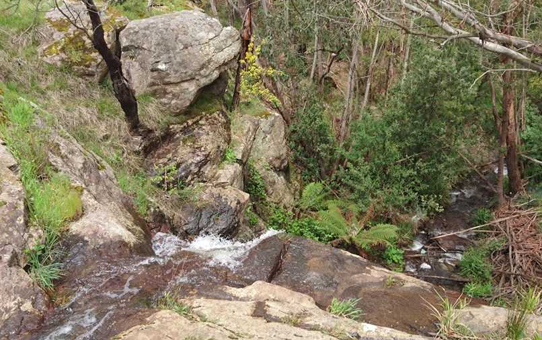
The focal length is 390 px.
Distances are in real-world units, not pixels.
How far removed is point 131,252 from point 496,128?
368 inches

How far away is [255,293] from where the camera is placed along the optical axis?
3929 millimetres

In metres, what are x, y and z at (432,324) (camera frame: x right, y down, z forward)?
(1.68, 1.61, 4.11)

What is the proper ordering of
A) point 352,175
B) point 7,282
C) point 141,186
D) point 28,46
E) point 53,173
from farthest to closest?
point 352,175 → point 28,46 → point 141,186 → point 53,173 → point 7,282

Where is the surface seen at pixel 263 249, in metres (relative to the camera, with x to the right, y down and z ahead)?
(-0.11, 1.15, 5.67)

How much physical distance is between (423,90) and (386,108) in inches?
48.1

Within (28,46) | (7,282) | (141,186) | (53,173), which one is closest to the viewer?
(7,282)

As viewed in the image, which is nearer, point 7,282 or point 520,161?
point 7,282

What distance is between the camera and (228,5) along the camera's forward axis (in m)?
11.5

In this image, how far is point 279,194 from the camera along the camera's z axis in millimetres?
8778

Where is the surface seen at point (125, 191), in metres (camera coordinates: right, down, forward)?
(-2.21, 0.33, 5.92)

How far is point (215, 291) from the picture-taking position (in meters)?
4.04

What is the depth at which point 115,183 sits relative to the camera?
19.4 feet

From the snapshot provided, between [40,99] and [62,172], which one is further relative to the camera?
[40,99]

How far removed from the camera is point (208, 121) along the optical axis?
7644 mm

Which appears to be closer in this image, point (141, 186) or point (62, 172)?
point (62, 172)

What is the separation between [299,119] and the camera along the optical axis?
33.1 feet

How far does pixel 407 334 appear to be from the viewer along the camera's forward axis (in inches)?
139

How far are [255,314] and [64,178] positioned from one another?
2820 millimetres

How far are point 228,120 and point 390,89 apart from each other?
4.40 meters

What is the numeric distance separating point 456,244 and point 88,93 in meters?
8.15

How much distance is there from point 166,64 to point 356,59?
5.16 metres

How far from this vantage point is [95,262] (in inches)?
160
